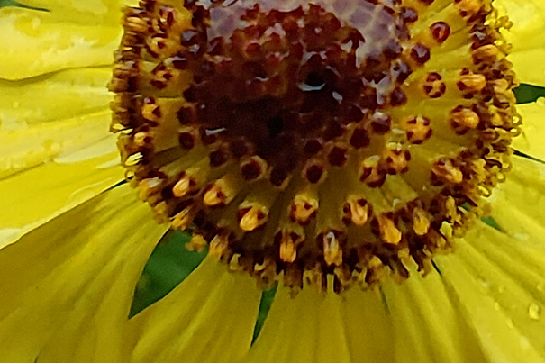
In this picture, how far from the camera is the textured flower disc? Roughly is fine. That's 7 centimetres.
